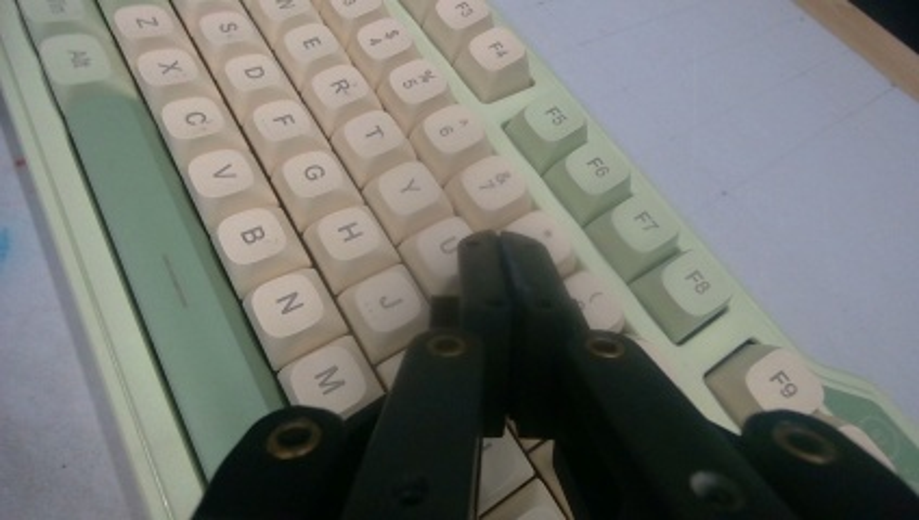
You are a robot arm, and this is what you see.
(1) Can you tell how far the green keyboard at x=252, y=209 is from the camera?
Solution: 107 millimetres
